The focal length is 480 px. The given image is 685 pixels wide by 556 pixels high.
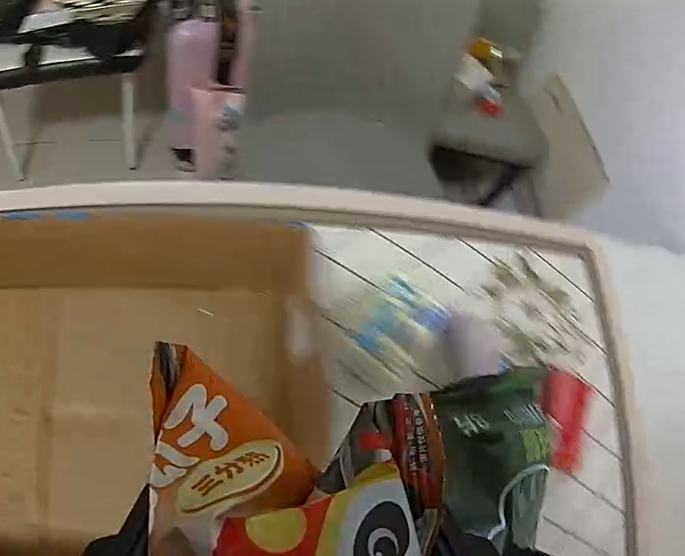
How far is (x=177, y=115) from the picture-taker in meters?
1.095

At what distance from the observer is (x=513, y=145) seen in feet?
3.749

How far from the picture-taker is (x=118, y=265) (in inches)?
14.27

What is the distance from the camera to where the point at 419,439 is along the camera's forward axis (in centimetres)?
10.0

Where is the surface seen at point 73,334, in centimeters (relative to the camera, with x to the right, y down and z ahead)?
(-22.9, 4.2, 36.2)

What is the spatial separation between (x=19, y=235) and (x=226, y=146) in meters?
0.847

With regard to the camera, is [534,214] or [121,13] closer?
[121,13]

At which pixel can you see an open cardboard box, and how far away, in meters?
[10, 397], 0.322 meters

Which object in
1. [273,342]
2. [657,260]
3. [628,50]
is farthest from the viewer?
[628,50]

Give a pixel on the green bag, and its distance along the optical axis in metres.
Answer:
[496,460], 0.169 metres

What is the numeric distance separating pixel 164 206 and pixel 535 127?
42.91 inches

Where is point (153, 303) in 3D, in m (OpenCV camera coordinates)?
(-0.164, 0.019, 0.396)

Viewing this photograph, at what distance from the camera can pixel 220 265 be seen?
383mm

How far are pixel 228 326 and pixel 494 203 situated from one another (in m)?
1.172

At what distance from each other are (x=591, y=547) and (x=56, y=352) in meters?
0.599

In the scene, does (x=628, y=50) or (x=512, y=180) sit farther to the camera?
(x=512, y=180)

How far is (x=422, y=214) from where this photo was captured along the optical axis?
536 mm

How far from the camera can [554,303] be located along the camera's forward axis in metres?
0.554

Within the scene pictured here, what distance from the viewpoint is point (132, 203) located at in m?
0.436
